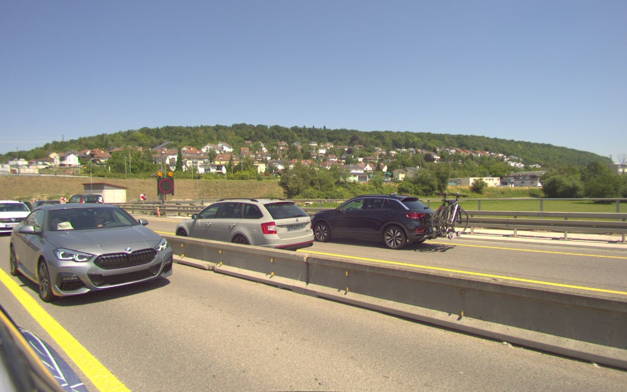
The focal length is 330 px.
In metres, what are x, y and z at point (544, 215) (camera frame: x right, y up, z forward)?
(7.43, -0.62, 10.25)

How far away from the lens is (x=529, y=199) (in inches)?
460

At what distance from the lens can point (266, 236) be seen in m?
6.94

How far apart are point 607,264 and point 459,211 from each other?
2972 millimetres

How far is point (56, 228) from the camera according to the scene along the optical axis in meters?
6.05

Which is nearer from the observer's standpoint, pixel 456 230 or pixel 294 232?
pixel 294 232

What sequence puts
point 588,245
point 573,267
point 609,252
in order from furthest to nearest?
point 588,245, point 609,252, point 573,267

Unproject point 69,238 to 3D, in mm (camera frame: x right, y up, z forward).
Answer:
(-4132, -731, 5623)

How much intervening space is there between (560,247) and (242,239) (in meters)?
8.58

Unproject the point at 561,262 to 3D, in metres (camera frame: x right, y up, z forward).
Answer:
(5.46, -1.42, 7.04)

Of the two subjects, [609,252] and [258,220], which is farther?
[609,252]

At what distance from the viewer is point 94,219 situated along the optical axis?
7.70 metres

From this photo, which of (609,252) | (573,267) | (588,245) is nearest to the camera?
(573,267)

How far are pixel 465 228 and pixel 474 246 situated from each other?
45.0 inches

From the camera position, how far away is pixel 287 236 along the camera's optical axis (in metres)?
6.71

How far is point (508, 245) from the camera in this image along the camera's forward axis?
968 cm

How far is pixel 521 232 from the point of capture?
1139 centimetres

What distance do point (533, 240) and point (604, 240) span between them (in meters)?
1.82

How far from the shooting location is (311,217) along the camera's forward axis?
7238 mm

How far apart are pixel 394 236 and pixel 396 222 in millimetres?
384

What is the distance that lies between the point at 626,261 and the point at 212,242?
9.38 m

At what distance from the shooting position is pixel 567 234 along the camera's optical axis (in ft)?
32.6

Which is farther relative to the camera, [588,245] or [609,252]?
[588,245]
